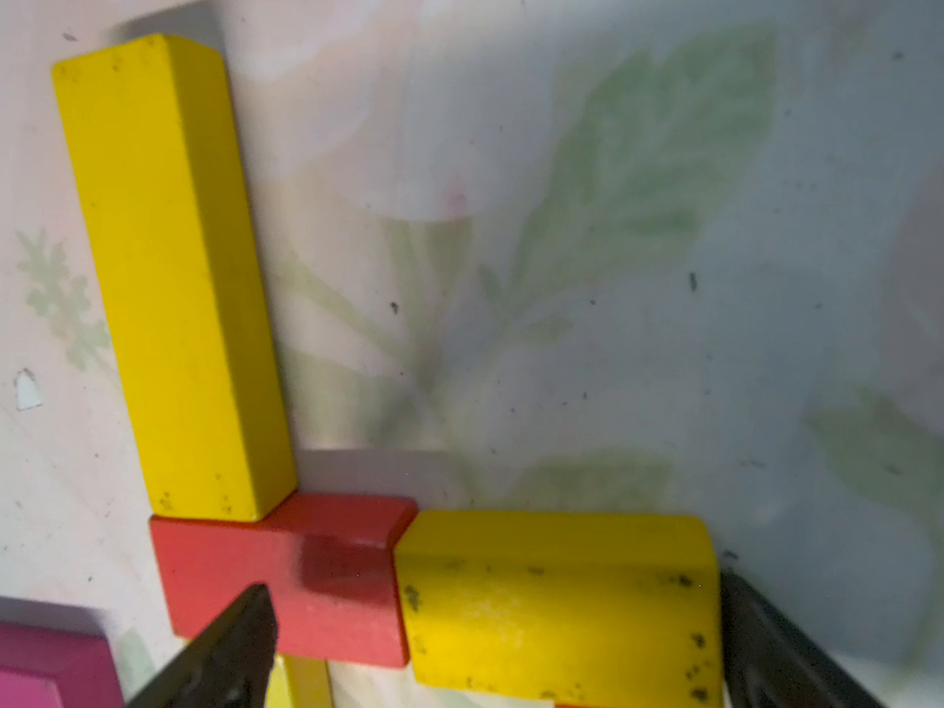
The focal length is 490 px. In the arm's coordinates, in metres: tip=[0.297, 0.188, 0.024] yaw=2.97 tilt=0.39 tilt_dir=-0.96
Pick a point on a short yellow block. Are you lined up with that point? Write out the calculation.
Short yellow block: pixel (562, 615)
Where the gripper would land: (479, 594)
Error right in the picture ≈ 0.016 m
Error up in the picture ≈ 0.001 m
Picture right, in the arm's axes = (cos(yaw), sin(yaw)) = (cos(2.97), sin(2.97)) = (-0.985, 0.171)
Picture up, in the arm's axes = (-sin(yaw), cos(yaw)) = (-0.171, -0.985)
Move = error right × picture right + error up × picture up = 0.016 × (-0.985, 0.171) + 0.001 × (-0.171, -0.985) = (-0.016, 0.002) m
Target = tip + move = (0.297, 0.188) + (-0.016, 0.002) = (0.281, 0.190) m
Distance to move = √((-0.016)² + 0.002²) = 0.016 m
Lined up (within 0.02 m)? 0.016 < 0.02, so yes
